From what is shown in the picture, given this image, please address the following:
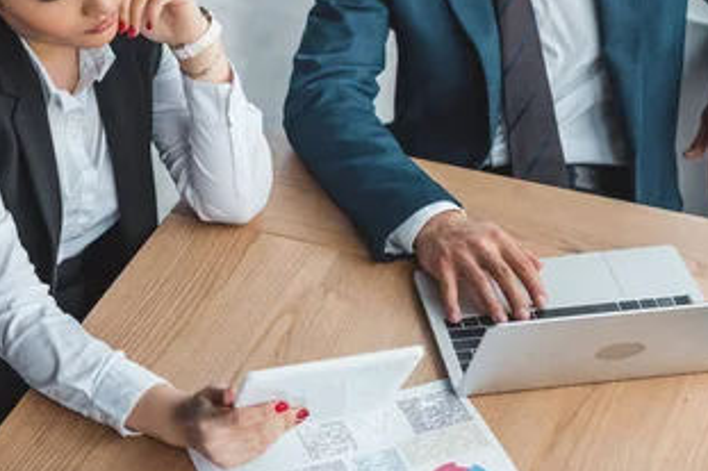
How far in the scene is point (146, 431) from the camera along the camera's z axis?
1.66m

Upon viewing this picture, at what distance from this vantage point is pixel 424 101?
2375 millimetres

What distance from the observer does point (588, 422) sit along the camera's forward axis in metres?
1.71

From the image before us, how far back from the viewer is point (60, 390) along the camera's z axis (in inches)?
66.7

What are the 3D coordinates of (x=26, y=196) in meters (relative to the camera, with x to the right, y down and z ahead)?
(-0.40, -0.05, 1.93)

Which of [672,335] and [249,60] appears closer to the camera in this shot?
[672,335]

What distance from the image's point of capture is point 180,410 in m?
1.65

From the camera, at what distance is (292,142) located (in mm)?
2120

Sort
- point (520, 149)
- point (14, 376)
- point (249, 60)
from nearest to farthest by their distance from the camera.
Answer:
point (14, 376) < point (520, 149) < point (249, 60)

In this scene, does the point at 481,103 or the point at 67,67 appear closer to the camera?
the point at 67,67

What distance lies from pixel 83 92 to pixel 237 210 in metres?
0.25

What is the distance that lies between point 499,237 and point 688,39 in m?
0.65

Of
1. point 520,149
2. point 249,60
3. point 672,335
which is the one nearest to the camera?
point 672,335

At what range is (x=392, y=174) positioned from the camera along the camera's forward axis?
78.0 inches

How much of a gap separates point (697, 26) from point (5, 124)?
1.04m

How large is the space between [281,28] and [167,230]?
2.12m

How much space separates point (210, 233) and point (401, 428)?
422mm

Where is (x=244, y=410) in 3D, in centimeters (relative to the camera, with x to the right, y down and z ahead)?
(-11, 18, 162)

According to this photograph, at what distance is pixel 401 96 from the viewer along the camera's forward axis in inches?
95.0

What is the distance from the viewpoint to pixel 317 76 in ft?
7.13

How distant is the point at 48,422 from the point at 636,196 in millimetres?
1012

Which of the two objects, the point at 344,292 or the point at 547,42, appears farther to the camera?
the point at 547,42

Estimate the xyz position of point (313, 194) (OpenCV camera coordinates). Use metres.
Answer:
(-0.05, -0.05, 2.06)
